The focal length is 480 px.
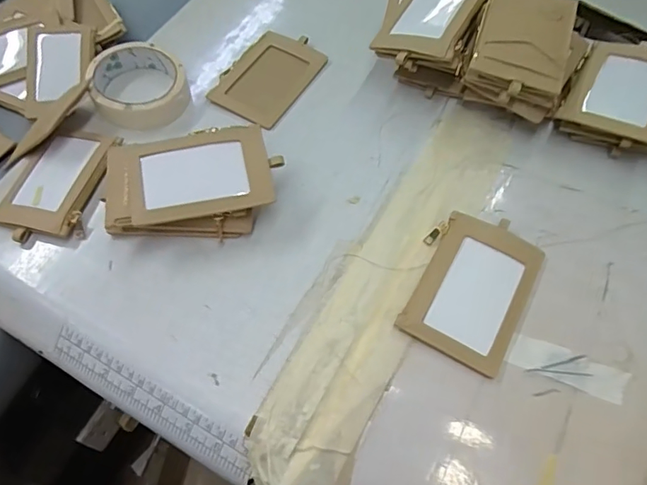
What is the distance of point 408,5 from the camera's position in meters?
0.460

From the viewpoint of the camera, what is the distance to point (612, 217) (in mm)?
399

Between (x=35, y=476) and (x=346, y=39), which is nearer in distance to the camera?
(x=346, y=39)

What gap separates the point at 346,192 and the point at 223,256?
11.7 cm

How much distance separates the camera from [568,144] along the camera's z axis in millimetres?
438

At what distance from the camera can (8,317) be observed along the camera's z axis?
0.363m

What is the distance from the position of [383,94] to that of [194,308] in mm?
271

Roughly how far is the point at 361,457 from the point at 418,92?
324 millimetres

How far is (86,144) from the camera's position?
41.3 centimetres

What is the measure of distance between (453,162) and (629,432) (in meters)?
0.231

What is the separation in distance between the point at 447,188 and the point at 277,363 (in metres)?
0.204

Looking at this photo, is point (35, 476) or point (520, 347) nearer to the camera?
point (520, 347)

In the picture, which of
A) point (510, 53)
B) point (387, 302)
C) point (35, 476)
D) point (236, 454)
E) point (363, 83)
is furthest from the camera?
point (35, 476)

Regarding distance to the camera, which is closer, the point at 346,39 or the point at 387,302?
the point at 387,302

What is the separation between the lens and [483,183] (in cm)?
41.4

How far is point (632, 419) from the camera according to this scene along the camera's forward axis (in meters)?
0.328

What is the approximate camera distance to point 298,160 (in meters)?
0.426

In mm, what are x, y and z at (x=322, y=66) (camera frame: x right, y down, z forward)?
(-1, -176, 481)

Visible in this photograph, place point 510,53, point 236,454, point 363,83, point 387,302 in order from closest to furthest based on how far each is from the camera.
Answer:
point 236,454 → point 387,302 → point 510,53 → point 363,83

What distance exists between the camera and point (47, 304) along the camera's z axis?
1.159 ft

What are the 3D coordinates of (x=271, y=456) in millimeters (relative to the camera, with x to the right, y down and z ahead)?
(-34, 139, 311)

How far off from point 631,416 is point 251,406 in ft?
0.809

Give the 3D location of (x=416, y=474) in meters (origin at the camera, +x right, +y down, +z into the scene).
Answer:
(0.058, 0.148, 0.312)
